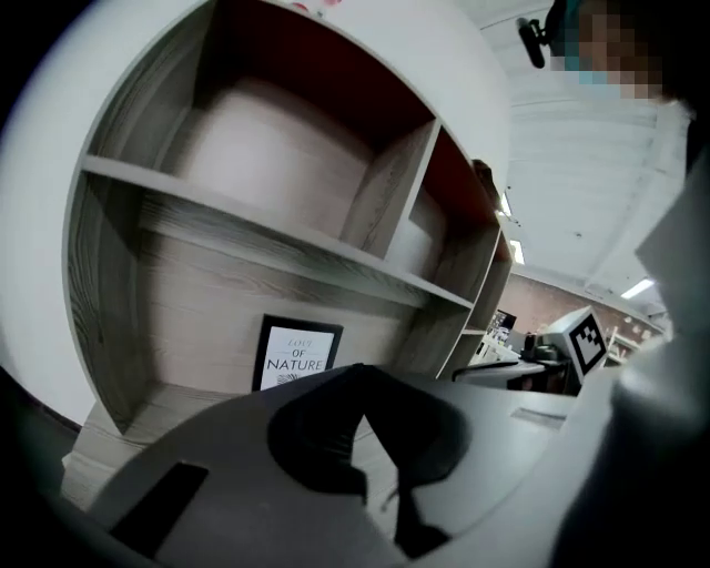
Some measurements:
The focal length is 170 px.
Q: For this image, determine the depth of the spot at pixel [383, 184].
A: approximately 21.4 centimetres
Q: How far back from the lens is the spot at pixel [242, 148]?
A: approximately 16.6 centimetres
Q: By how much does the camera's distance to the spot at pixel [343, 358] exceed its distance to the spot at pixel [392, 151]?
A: approximately 15.6 centimetres
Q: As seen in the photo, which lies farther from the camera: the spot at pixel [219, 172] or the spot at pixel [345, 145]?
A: the spot at pixel [345, 145]
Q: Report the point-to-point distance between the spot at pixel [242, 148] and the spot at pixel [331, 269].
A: approximately 22.8 centimetres
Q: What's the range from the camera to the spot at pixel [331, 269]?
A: approximately 27.7 centimetres
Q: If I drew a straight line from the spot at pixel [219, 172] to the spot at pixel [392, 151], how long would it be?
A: approximately 25.3 centimetres
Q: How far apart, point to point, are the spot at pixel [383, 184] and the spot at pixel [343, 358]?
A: approximately 36.2 centimetres
